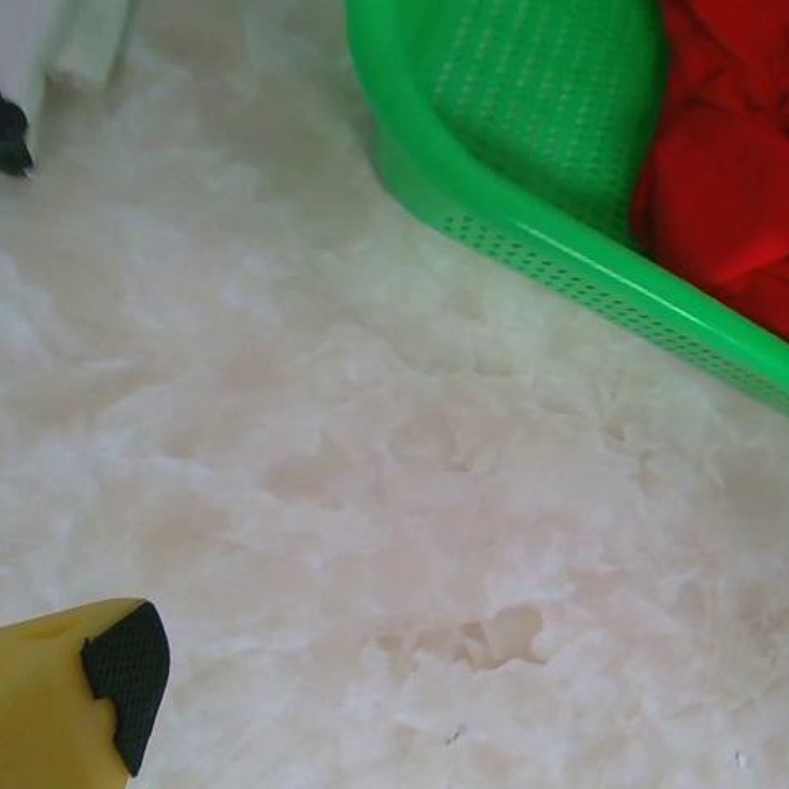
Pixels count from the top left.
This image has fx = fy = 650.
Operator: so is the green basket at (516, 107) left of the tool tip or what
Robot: nope
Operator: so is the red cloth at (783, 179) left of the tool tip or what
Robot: nope
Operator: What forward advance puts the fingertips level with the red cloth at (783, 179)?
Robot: about 21.5 cm
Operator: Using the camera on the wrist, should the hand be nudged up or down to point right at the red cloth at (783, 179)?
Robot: up
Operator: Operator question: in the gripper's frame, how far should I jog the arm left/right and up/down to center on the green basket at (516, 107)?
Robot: 1.5 cm to the right, 6.2 cm up
